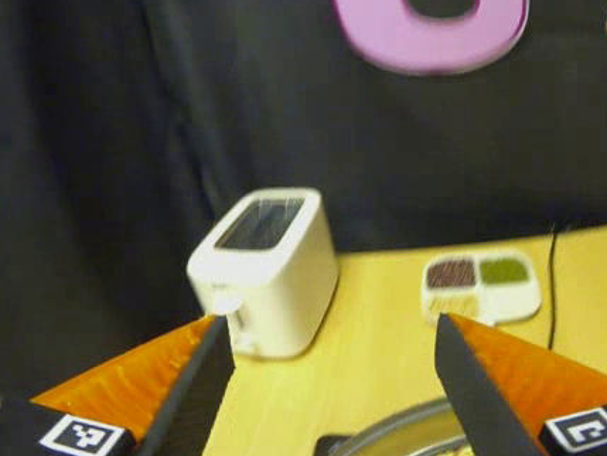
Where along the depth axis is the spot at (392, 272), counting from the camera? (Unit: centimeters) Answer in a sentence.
Along the camera's viewing axis, the spot at (392, 272) is 69.4 cm out.
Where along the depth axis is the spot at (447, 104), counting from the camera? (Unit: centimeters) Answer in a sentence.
Along the camera's viewing axis, the spot at (447, 104) is 59.0 cm out.
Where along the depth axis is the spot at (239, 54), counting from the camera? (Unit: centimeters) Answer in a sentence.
Along the camera's viewing axis, the spot at (239, 54) is 63.5 cm out.
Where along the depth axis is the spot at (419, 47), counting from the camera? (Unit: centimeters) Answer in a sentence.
Along the camera's viewing axis, the spot at (419, 47) is 54.9 cm out.
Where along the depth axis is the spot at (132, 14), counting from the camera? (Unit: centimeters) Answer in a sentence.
Along the camera's viewing axis, the spot at (132, 14) is 60.7 cm out.
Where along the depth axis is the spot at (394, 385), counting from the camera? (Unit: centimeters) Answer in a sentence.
Along the camera's viewing axis, the spot at (394, 385) is 49.7 cm out.
